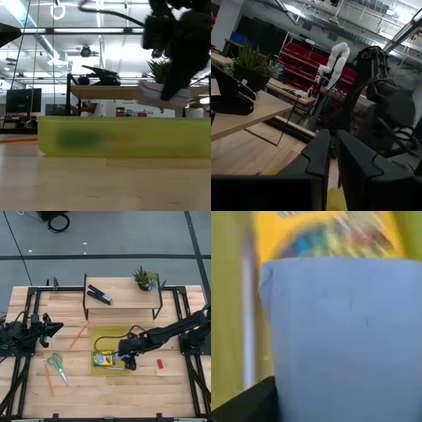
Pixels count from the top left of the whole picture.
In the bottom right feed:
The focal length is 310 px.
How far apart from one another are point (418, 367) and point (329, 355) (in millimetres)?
26

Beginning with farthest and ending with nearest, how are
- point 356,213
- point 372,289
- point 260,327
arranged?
point 260,327, point 356,213, point 372,289

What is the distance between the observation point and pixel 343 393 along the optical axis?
0.079m

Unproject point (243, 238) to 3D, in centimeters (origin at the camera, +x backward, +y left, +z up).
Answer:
(-19.3, 4.4, 4.7)

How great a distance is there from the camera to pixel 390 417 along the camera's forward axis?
0.080 meters

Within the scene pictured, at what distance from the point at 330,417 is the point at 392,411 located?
0.054 ft

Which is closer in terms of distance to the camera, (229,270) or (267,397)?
(267,397)

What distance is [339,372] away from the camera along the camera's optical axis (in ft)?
0.257

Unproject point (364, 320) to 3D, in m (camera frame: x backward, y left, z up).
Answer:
(-0.077, -0.012, -0.001)

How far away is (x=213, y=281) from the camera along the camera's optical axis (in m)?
0.190

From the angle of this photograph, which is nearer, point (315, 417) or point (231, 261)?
point (315, 417)

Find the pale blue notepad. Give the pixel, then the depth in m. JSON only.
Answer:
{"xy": [350, 352], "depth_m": 0.078}

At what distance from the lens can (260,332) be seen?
0.180 meters

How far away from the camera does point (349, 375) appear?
0.078 meters

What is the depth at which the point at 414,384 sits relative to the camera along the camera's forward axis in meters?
0.083

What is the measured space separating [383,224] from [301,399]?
0.107 m

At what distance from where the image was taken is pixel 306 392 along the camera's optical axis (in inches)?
3.22

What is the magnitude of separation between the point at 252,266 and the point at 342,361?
4.95 inches
